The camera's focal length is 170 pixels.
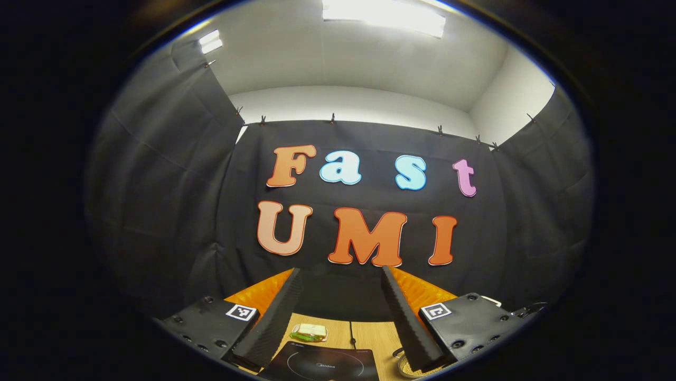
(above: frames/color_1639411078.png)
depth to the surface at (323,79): 199.8 cm
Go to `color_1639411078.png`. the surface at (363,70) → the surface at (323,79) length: 63.1 cm
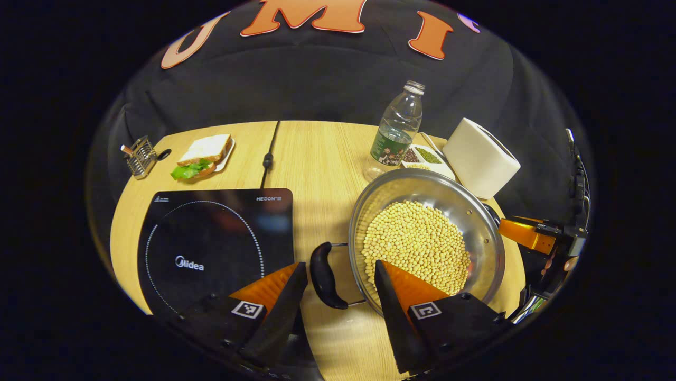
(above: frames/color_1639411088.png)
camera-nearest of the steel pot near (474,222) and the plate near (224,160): the steel pot
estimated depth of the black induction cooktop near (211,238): 16.5 cm
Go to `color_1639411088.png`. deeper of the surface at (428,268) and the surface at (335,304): the surface at (428,268)
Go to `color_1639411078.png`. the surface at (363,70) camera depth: 171.5 cm
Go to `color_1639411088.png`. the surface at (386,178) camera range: 23.3 cm
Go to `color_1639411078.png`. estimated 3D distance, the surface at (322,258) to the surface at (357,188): 42.7 cm
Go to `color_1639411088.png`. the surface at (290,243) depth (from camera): 18.6 cm
